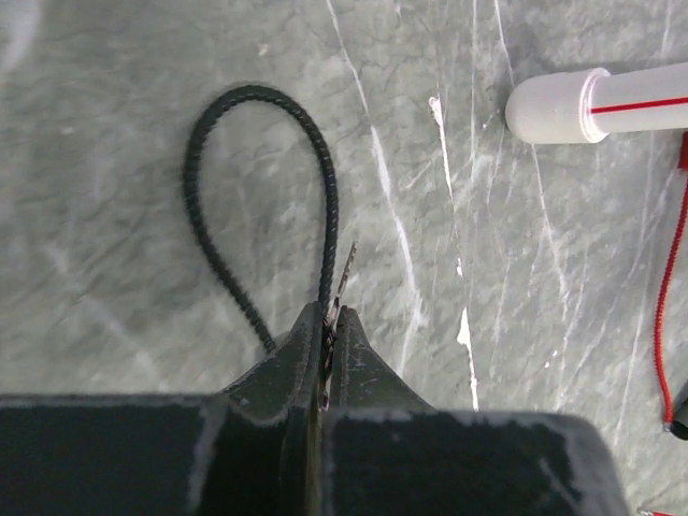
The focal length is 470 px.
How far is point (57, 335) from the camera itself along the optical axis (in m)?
0.151

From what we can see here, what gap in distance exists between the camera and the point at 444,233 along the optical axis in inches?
9.38

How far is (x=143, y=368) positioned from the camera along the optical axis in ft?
0.547

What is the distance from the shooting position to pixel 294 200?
18.9 cm

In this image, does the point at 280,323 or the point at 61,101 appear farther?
the point at 280,323

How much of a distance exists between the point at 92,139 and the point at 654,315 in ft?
1.414

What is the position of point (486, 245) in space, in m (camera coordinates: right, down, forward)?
(0.079, -0.007, 0.257)

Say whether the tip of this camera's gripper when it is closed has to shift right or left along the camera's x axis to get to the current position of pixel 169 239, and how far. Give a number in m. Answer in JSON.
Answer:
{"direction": "left", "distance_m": 0.059}

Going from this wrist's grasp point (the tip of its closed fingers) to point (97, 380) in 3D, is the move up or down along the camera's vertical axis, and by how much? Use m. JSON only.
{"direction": "down", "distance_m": 0.023}

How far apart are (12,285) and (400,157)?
15.7cm

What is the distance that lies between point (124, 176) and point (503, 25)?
20.2 cm

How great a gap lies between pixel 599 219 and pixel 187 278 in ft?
0.917

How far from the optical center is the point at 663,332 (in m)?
0.405

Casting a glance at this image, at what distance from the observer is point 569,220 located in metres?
0.298

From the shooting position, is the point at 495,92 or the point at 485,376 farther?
the point at 485,376

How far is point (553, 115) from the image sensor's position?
0.217 meters

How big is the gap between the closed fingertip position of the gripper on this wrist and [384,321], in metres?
0.079

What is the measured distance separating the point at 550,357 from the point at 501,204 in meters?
0.121

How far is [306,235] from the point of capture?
7.67 inches

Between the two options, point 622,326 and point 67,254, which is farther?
point 622,326

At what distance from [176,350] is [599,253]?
0.290 metres

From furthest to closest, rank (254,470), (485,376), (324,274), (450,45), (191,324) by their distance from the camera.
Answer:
(485,376)
(450,45)
(324,274)
(191,324)
(254,470)

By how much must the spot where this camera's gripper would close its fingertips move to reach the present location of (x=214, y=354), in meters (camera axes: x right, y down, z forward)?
(-0.047, 0.019, 0.031)

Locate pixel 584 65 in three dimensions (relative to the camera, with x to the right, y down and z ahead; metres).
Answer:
(0.149, -0.120, 0.283)

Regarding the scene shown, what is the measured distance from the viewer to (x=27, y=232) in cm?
14.2

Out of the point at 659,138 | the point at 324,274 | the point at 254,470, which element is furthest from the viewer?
the point at 659,138

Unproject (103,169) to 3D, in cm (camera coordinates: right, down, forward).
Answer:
(-7.8, -2.9, 15.1)
